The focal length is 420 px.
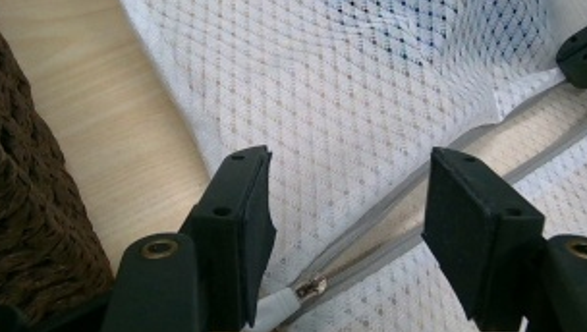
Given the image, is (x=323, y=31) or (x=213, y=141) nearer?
(x=213, y=141)

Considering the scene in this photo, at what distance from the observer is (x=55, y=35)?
0.202 m

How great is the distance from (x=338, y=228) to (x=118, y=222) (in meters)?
0.083

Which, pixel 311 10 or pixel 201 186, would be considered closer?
pixel 201 186

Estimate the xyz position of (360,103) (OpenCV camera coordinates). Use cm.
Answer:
(3.1, -2.9, 19.4)

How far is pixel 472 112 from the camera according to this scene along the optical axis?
198mm

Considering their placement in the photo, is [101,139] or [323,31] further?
[323,31]

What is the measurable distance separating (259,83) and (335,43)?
45 millimetres

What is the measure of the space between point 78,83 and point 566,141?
0.230 meters

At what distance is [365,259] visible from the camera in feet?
0.518

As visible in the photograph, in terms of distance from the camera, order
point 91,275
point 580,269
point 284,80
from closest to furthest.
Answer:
point 580,269
point 91,275
point 284,80

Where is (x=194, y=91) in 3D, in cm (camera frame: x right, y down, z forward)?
(-4.3, -3.2, 18.8)

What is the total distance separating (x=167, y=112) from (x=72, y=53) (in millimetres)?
55

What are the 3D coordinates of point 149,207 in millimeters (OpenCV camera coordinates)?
(-55, 16, 164)

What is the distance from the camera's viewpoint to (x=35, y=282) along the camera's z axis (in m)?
0.111

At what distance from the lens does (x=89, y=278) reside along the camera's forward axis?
0.124 m

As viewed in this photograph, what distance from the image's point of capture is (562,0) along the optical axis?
9.83 inches

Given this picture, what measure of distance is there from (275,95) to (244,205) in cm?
11.4

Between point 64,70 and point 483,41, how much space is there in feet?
0.667

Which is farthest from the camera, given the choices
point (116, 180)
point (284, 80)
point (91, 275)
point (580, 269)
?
point (284, 80)

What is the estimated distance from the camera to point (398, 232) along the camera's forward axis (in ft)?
0.544

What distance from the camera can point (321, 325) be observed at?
0.143 m

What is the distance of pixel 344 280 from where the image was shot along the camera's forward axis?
5.98 inches
